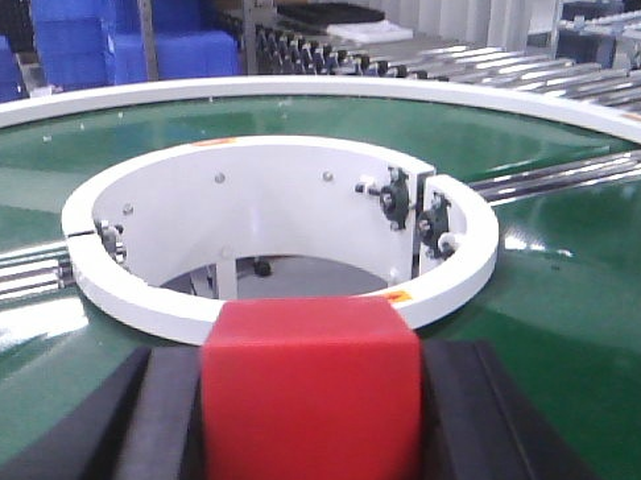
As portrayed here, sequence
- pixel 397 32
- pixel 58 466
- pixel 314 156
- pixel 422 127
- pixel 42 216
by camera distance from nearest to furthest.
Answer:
1. pixel 58 466
2. pixel 42 216
3. pixel 314 156
4. pixel 422 127
5. pixel 397 32

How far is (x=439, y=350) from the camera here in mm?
113

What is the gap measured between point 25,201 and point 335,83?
0.89 m

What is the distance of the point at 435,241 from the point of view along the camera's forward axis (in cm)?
98.2

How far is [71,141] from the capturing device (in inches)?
53.16

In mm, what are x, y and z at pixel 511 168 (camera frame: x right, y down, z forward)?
(341, -129, 1173)

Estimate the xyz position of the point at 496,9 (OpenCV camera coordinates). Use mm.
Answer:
(703, -922, 2605)

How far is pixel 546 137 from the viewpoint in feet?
4.40

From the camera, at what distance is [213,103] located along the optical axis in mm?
1622

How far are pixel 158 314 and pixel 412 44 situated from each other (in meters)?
2.20

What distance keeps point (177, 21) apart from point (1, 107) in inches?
70.77

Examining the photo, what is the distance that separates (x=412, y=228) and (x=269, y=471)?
39.04 inches

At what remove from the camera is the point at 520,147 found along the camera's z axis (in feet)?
4.22

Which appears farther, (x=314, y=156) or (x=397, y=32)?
(x=397, y=32)

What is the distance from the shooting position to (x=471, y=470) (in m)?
0.09

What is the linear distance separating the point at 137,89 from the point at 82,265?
966 millimetres

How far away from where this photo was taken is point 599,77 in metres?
2.00

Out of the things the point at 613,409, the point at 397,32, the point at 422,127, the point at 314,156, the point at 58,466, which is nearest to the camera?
the point at 58,466

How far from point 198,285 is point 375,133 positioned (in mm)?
492

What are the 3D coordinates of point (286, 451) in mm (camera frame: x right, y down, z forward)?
(-6, 35, 108)

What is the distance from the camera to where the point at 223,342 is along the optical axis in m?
0.10

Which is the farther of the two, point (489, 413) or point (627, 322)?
point (627, 322)

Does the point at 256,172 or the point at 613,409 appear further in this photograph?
the point at 256,172
